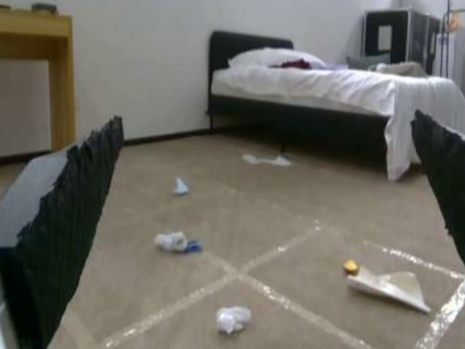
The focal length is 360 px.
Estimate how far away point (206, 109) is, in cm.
375.3
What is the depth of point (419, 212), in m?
1.94
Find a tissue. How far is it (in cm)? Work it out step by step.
Pixel: (233, 319)
Opposite edges: (216, 320), (250, 320)
Size in the image = 250 - 216 = 34 px
Real size: about 10.1 cm
Distance from the camera = focal length * real size / size in the image = 360 * 10.1 / 34 = 106.9 cm
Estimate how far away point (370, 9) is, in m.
6.26
